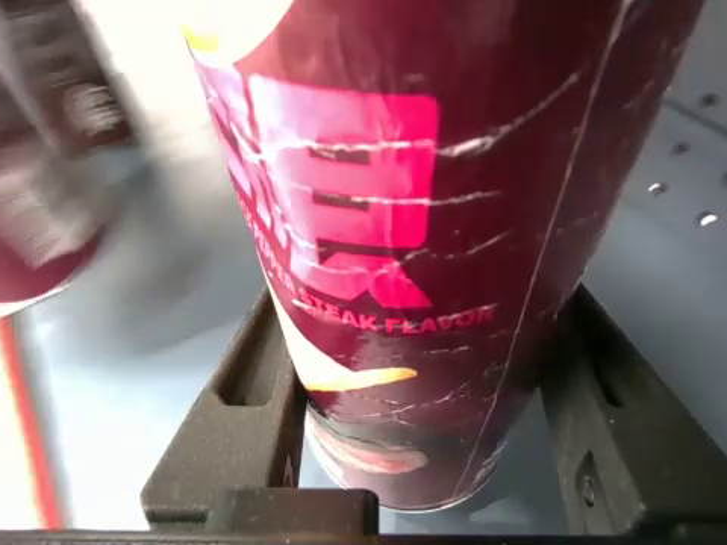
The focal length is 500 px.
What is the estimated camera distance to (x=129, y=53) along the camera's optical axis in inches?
15.30

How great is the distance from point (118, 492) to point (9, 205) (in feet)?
0.37

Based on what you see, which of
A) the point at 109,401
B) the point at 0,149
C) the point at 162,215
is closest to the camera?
the point at 0,149

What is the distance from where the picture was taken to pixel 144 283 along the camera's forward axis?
253 mm

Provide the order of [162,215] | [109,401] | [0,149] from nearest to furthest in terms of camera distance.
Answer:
[0,149]
[109,401]
[162,215]

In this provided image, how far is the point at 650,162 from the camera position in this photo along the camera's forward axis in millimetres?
245

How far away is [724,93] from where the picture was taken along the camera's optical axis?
198 mm

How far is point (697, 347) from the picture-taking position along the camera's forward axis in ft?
0.73

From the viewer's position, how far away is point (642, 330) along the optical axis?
0.23 meters

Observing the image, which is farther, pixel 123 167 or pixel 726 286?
pixel 123 167

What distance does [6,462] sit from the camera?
0.21m

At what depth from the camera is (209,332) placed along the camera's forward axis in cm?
23.2

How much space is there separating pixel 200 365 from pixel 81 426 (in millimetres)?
53

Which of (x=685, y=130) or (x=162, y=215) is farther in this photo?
(x=162, y=215)

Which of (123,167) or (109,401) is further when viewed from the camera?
(123,167)

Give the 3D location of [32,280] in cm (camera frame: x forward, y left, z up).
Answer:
(19.3, 12.5, -0.3)

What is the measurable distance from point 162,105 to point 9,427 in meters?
0.22

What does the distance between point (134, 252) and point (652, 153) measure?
27.2cm

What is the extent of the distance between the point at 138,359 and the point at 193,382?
0.03 metres

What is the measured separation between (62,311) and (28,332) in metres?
0.02

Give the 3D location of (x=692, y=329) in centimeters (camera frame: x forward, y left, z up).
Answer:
(22.9, -15.8, -2.7)

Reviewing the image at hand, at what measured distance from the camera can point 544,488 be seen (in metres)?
0.19

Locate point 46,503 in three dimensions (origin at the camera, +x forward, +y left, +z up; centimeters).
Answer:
(19.3, 12.1, -8.8)
